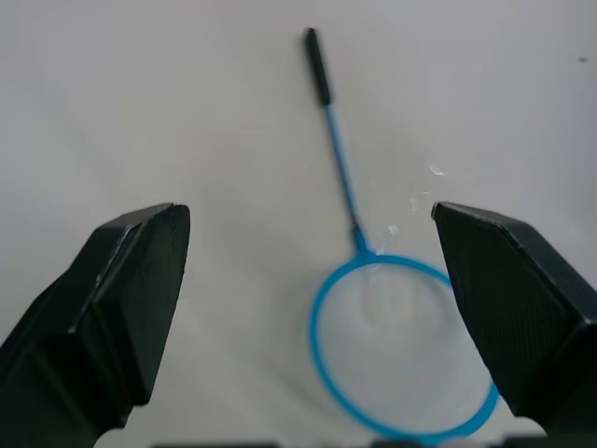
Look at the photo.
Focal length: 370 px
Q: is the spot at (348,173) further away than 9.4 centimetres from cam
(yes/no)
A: yes
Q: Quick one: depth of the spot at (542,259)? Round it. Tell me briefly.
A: The spot at (542,259) has a depth from the camera of 6 centimetres.
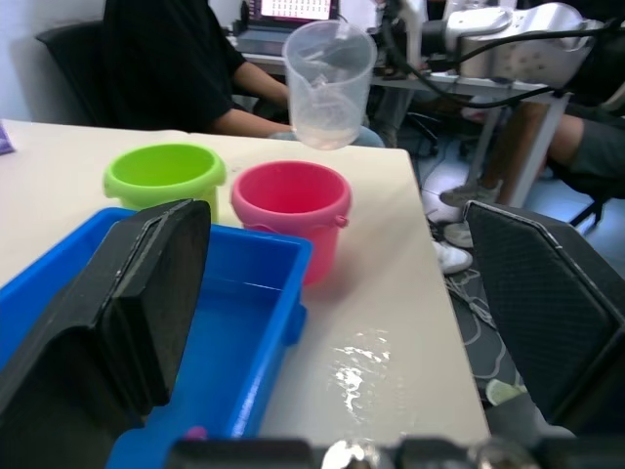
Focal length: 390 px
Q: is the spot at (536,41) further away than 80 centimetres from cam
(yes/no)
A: no
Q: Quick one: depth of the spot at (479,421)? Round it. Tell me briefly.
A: The spot at (479,421) has a depth from the camera of 27 centimetres.
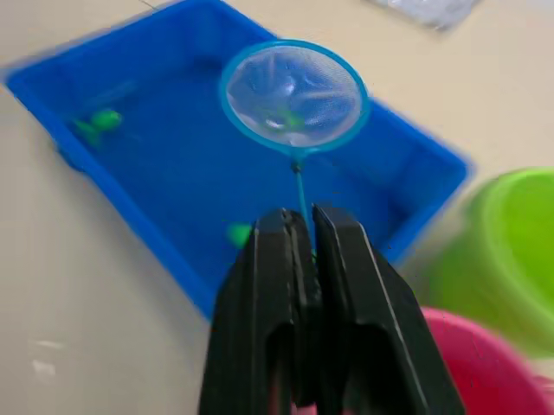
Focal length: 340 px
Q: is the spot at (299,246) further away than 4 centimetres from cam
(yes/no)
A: yes
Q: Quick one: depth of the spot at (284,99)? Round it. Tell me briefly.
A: The spot at (284,99) has a depth from the camera of 18 centimetres.
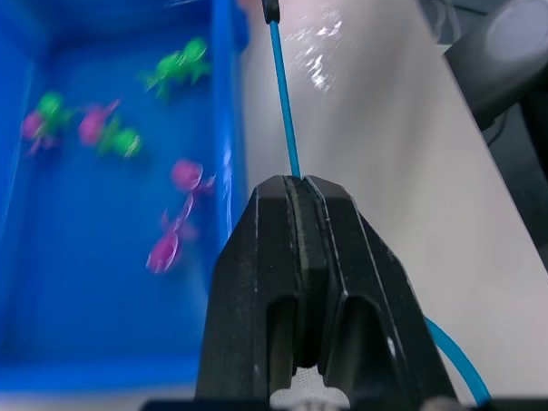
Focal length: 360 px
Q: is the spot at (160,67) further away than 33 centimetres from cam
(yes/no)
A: no
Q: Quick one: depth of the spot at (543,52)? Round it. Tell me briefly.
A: The spot at (543,52) has a depth from the camera of 32 centimetres.
